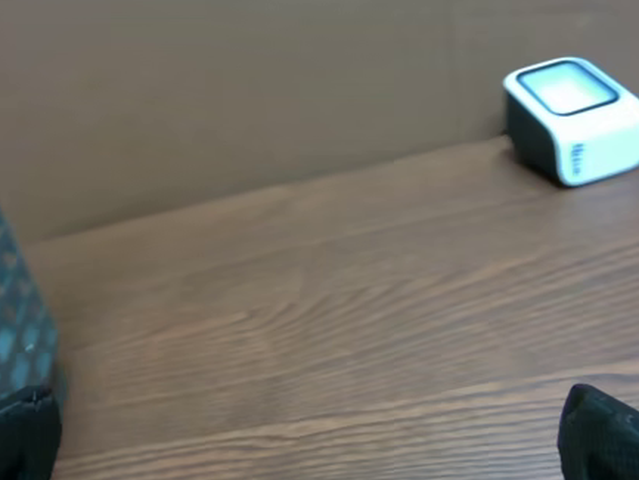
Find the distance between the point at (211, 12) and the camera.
0.542 m
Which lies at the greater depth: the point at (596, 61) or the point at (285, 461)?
the point at (596, 61)
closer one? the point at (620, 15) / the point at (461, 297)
the point at (461, 297)
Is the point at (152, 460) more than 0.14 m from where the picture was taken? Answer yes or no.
yes
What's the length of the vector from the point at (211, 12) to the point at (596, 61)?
0.453 m
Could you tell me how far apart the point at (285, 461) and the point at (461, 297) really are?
0.177 m
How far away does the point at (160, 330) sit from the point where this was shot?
0.416 m
